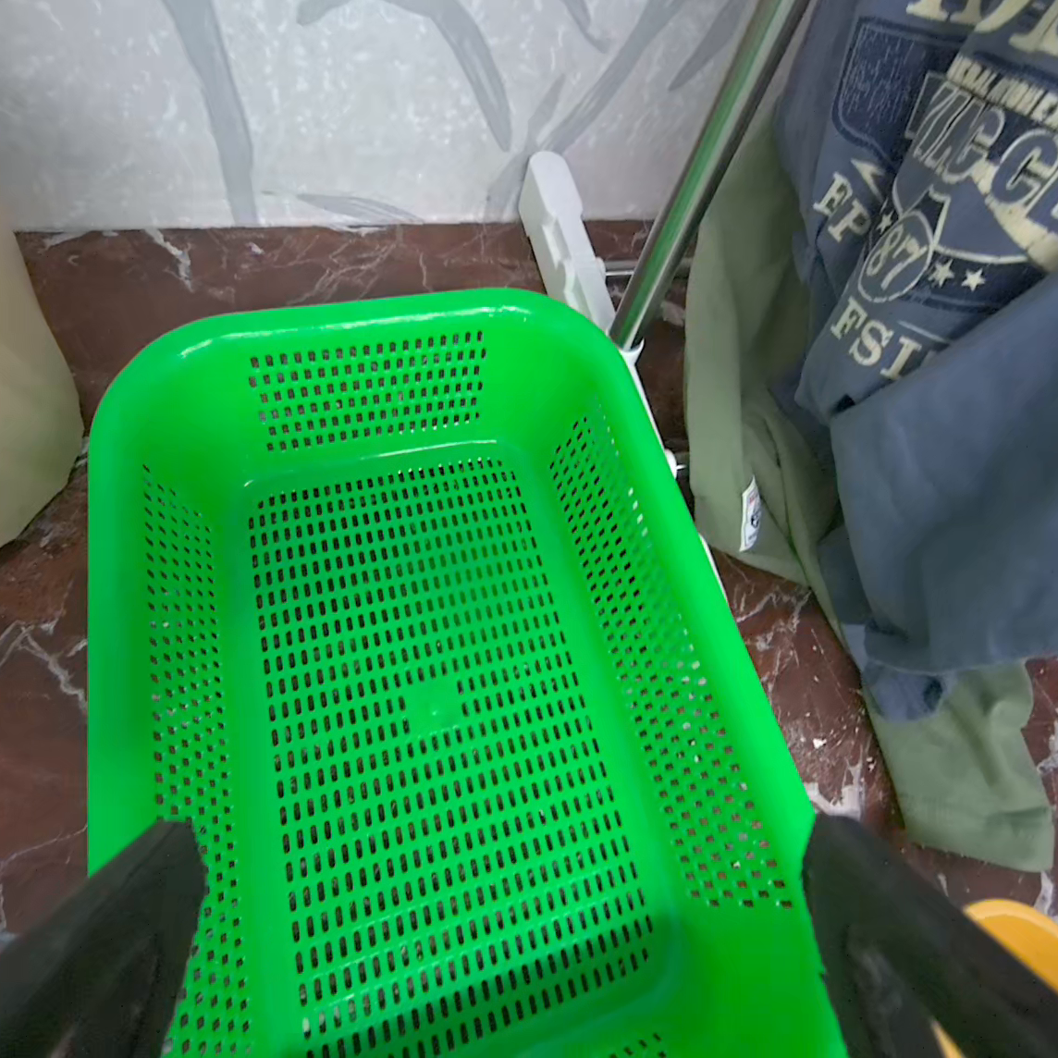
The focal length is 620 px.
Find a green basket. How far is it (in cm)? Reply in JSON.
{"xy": [426, 685], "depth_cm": 34.2}
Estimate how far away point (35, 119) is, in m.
0.40
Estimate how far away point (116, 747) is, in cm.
22.6
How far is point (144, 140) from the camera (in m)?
0.43
